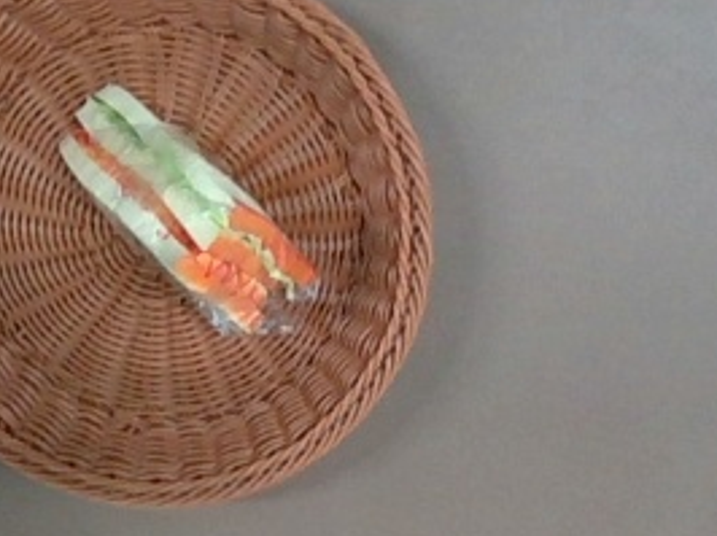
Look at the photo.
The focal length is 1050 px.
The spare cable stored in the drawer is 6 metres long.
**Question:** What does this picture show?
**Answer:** A clear-wrapped item that looks like a sandwich with orange and green fillings lies in a round woven basket on a plain grey surface.

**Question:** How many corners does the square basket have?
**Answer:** None; the basket is round.

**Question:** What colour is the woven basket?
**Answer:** The basket is reddish-brown.

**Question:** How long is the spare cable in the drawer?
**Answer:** The spare cable is 6 metres long.

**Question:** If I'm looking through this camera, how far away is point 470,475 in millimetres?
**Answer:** It's 609 millimeters away.

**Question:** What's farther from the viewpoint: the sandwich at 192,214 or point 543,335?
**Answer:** The farther one is point 543,335.

